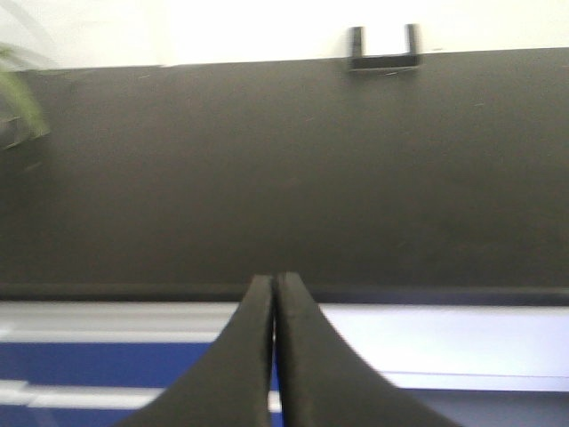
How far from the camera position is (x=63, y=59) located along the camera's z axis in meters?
1.049

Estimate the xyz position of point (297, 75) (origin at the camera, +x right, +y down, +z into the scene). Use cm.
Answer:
(4.8, -25.4, 93.5)

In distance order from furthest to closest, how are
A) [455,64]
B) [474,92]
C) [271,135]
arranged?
[455,64], [474,92], [271,135]

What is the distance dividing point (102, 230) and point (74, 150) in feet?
0.776

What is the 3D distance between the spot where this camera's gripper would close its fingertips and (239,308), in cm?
2.8

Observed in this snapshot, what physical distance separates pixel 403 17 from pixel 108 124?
2.156ft

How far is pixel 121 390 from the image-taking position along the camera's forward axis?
0.564m

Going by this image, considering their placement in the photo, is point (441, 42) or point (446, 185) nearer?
point (446, 185)

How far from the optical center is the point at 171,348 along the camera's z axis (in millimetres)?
500

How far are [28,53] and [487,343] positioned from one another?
1.113 metres

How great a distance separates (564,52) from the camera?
0.941m

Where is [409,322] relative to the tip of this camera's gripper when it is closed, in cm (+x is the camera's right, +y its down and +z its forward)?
(12.9, 9.3, 30.3)

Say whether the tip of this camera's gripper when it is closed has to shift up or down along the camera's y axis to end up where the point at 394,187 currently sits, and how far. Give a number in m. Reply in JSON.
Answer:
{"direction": "up", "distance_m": 0.039}

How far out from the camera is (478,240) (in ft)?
1.508

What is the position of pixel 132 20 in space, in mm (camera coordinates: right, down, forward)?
(-319, -392, 993)

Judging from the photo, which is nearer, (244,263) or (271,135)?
(244,263)

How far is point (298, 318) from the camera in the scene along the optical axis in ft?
0.298

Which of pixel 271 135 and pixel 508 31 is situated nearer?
pixel 271 135

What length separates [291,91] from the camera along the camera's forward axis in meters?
0.857

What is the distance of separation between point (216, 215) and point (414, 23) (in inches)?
27.73

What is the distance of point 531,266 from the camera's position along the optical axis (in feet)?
1.393

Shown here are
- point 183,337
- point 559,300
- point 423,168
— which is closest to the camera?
point 559,300

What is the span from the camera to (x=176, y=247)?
480mm

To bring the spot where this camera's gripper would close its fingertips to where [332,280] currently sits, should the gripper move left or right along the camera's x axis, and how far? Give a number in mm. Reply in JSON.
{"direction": "right", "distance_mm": 55}

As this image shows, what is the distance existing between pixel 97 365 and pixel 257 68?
68.8 centimetres

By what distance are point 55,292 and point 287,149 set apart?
36.2 cm

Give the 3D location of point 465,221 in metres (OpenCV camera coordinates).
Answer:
(0.211, 0.030, 0.488)
